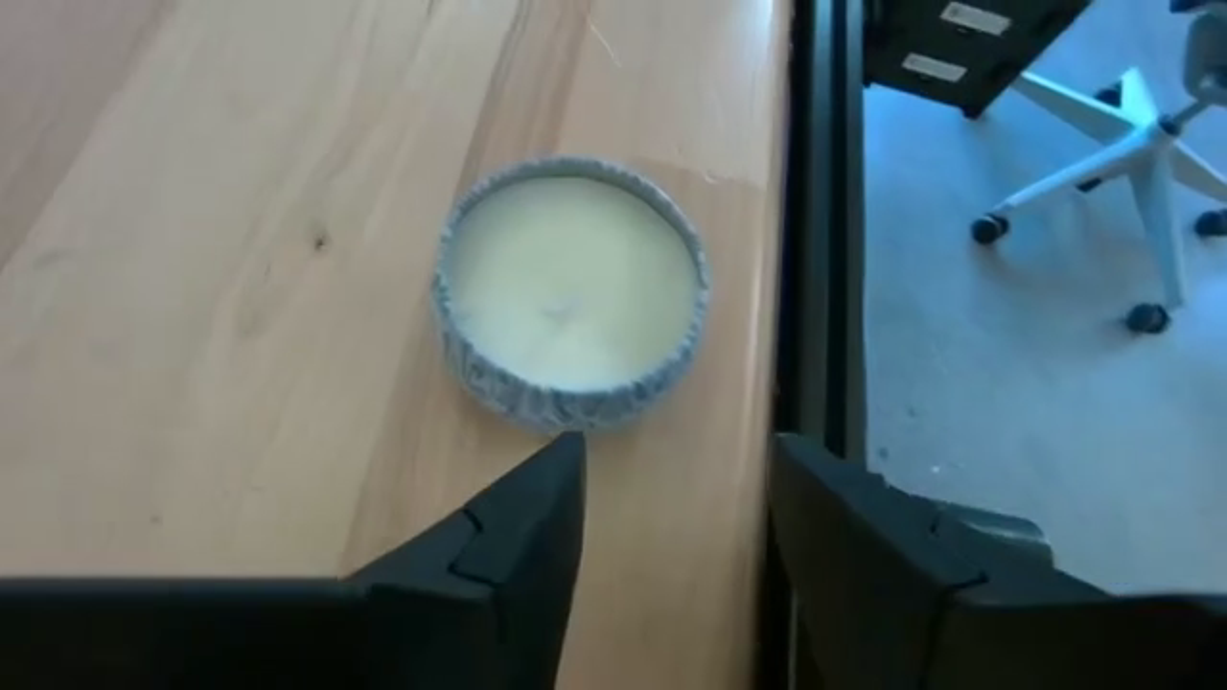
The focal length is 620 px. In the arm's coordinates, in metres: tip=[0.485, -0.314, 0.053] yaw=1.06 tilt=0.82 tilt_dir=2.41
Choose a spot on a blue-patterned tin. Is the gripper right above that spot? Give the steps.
Blue-patterned tin: at (570, 294)
Going straight down, the gripper lands at: (618, 510)
Gap right in the picture ~ -0.018 m
Gap up in the picture ~ 0.040 m
Picture right, in the arm's axes = (cos(yaw), sin(yaw)) = (cos(1.06), sin(1.06)) = (0.489, 0.872)
Picture up, in the arm's axes = (-sin(yaw), cos(yaw)) = (-0.872, 0.489)
Move = gap right * picture right + gap up * picture up = -0.018 * (0.489, 0.872) + 0.040 * (-0.872, 0.489) = (-0.044, 0.004) m
Goal = tip + move = (0.485, -0.314) + (-0.044, 0.004) = (0.441, -0.310) m
Distance to move = sqrt((-0.044)**2 + 0.004**2) = 0.044 m
Lined up (within 0.02 m)? 0.044 >= 0.02, so no
